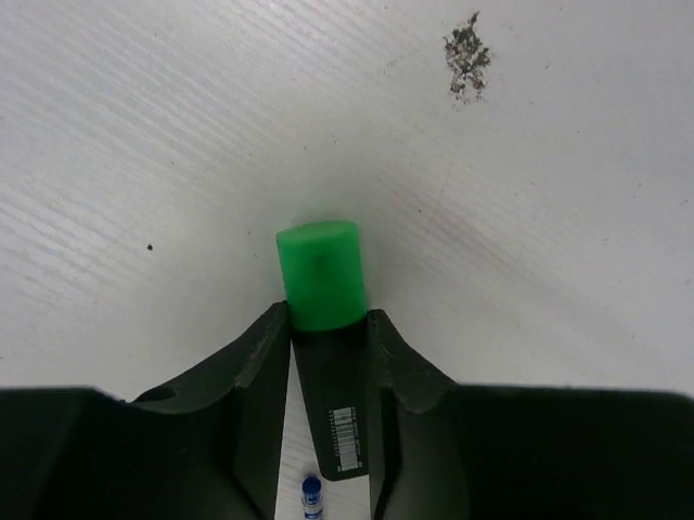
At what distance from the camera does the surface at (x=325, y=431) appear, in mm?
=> Estimated at 149 millimetres.
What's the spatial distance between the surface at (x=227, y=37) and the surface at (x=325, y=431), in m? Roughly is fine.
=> 0.13 metres
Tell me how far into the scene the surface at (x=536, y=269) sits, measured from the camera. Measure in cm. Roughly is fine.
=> The surface at (x=536, y=269) sits about 15 centimetres away.
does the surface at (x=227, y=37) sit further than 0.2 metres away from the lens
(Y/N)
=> N
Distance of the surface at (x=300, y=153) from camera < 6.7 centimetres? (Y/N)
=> N
